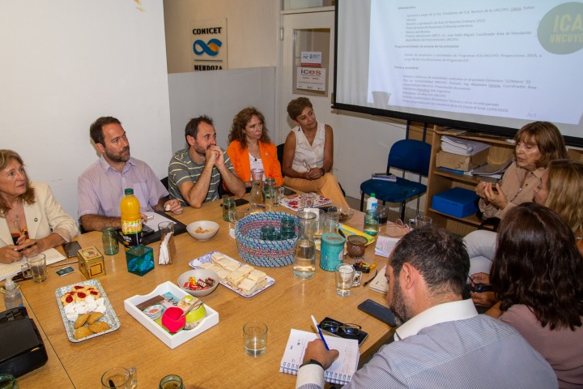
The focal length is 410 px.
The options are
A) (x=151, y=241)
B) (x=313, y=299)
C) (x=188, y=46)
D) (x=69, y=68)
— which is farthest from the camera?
(x=188, y=46)

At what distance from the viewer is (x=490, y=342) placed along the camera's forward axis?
124 cm

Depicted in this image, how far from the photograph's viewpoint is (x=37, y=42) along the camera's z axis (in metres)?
3.03

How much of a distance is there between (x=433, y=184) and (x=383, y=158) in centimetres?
109

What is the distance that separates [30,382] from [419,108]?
365cm

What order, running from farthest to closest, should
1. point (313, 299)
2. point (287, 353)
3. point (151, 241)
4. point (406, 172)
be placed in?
point (406, 172), point (151, 241), point (313, 299), point (287, 353)

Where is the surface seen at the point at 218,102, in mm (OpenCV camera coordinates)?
(-1018, -1267, 5434)

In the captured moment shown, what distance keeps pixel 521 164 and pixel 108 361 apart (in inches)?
118

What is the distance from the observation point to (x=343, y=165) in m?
5.83

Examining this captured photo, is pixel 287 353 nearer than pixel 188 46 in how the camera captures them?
Yes

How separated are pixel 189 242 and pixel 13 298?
921mm

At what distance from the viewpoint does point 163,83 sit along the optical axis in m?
3.86

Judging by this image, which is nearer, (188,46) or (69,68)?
(69,68)

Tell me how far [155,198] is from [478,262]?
2.35 metres

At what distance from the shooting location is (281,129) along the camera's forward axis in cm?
638

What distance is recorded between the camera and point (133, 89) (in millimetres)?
3668

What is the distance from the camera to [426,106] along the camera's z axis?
12.8 feet

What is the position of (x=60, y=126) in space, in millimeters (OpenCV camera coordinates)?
(-2008, -588, 3283)

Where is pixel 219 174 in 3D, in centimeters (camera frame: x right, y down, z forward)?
(-59, -16, 322)

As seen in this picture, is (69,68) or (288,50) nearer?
(69,68)

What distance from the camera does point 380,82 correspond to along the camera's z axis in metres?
4.13

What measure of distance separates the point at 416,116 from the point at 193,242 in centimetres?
260

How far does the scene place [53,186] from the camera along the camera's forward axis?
3350 mm
